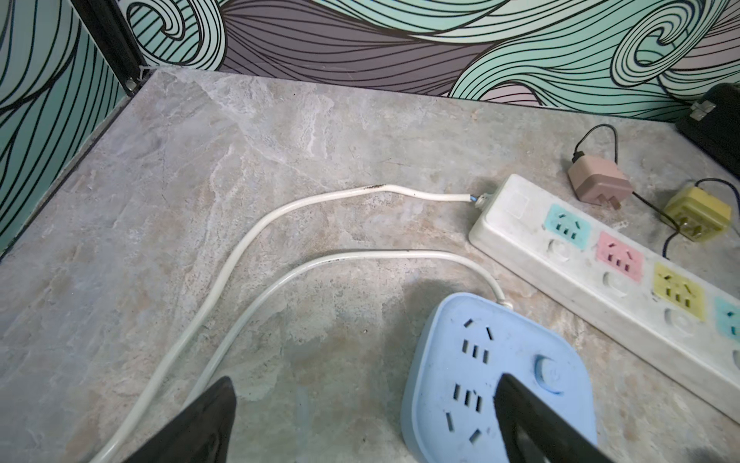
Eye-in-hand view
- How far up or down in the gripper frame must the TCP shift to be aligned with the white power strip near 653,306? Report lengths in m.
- The up/down move of the end effector in its own frame that lines it up with the white power strip near 653,306 is 0.038 m down.
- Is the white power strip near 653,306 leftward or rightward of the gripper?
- The white power strip near 653,306 lies to the gripper's right.
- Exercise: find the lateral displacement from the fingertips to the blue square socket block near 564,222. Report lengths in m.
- Taken left-right from the claw, the blue square socket block near 564,222 is located 0.169 m right.
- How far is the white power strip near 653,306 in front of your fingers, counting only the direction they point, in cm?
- The axial distance from the jaws to the white power strip near 653,306 is 8.2 cm.
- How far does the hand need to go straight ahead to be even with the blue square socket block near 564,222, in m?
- The forward offset of the blue square socket block near 564,222 from the gripper's fingertips along the gripper's pointing direction is 0.138 m.
